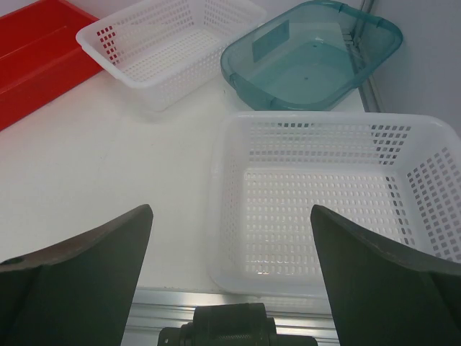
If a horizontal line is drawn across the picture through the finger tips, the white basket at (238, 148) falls above it.
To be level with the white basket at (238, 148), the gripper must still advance 243 mm.
